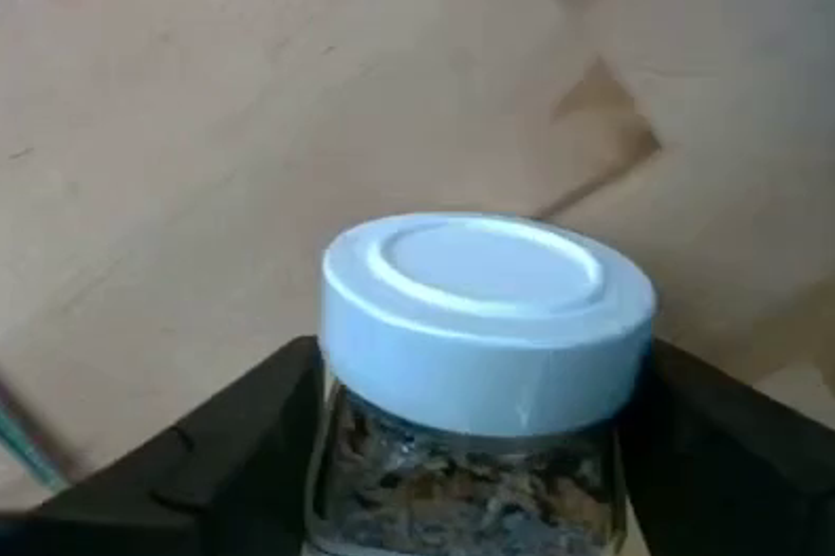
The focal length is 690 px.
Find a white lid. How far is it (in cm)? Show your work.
Location: (487, 311)
Endpoints: (322, 312), (646, 337)
Size in the image = √((646 - 322)² + (337 - 312)²) = 325 px
Actual size ≈ 4.1 cm
Depth = focal length · actual size / size in the image = 690 · 4.1 / 325 = 8.7 cm
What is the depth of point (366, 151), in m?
0.11
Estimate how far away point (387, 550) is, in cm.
8.5
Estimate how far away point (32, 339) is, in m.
0.14
